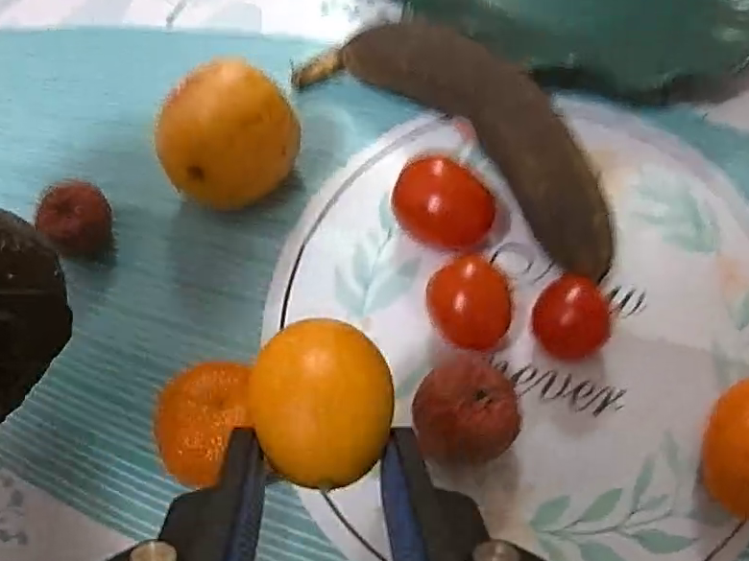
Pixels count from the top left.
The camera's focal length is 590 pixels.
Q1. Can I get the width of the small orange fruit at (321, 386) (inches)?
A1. The estimated width of the small orange fruit at (321, 386) is 1.1 in.

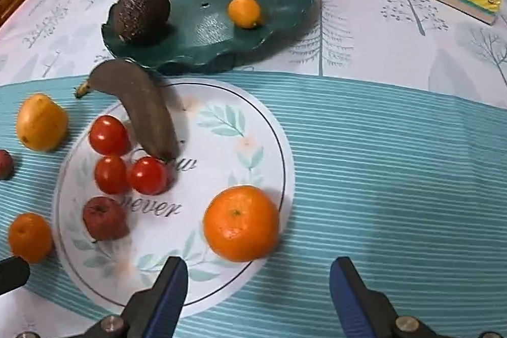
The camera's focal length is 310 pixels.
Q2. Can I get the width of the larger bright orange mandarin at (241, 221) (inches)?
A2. The estimated width of the larger bright orange mandarin at (241, 221) is 1.7 in.

